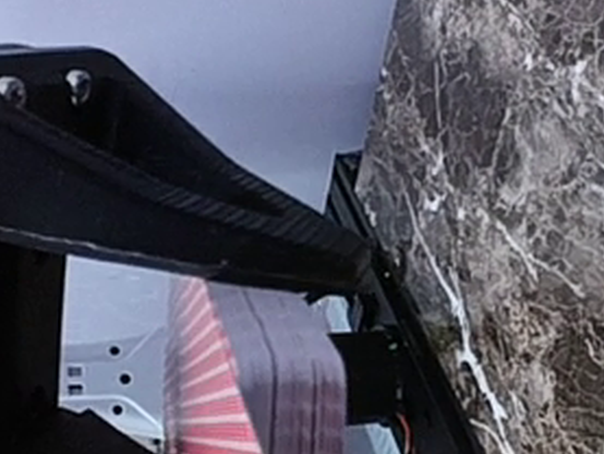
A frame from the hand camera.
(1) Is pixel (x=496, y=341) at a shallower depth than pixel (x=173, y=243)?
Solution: No
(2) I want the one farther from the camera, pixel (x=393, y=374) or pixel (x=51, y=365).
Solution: Pixel (x=393, y=374)
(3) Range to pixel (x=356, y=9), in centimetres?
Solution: Approximately 56.3 cm
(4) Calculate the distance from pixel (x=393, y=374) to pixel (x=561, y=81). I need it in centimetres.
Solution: Approximately 22.8 cm
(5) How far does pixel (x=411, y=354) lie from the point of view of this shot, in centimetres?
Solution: Approximately 47.2 cm
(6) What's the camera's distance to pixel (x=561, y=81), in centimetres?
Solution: Approximately 32.0 cm
